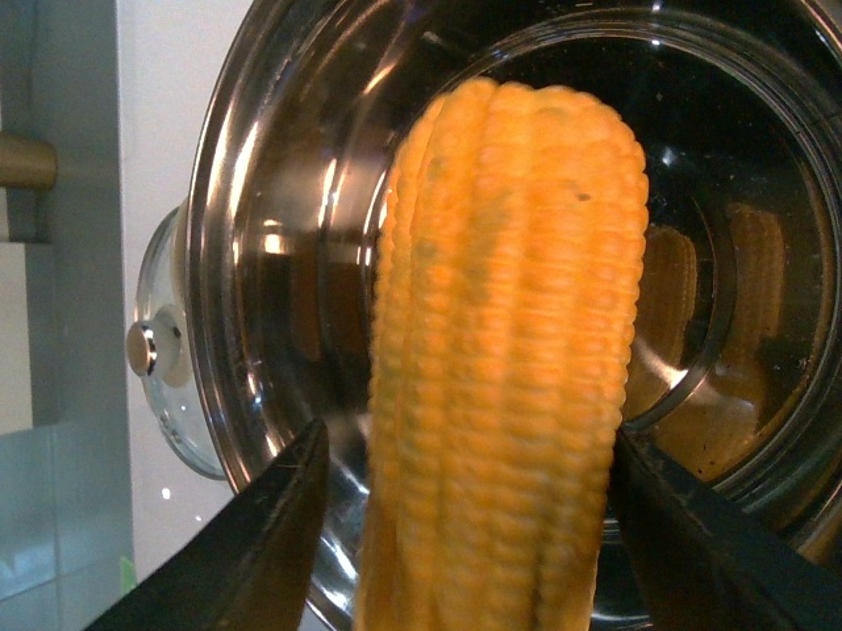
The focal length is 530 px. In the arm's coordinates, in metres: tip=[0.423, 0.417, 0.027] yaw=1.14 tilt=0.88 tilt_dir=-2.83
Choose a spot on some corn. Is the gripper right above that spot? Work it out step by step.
Corn: pixel (509, 266)
Going straight down, the gripper lands at: (462, 439)
Error right in the image ≈ 0.017 m
Error up in the image ≈ 0.030 m
Image right, in the arm's axes = (cos(yaw), sin(yaw)) = (cos(1.14), sin(1.14)) = (0.418, 0.909)
Image up, in the arm's axes = (-sin(yaw), cos(yaw)) = (-0.909, 0.418)
Move = error right * image right + error up * image up = 0.017 * (0.418, 0.909) + 0.030 * (-0.909, 0.418) = (-0.020, 0.028) m
Target = tip + move = (0.423, 0.417) + (-0.020, 0.028) = (0.403, 0.445) m
Length of the move = sqrt((-0.020)^2 + 0.028^2) = 0.034 m
Lined up (within 0.02 m)? 0.034 >= 0.02, so no
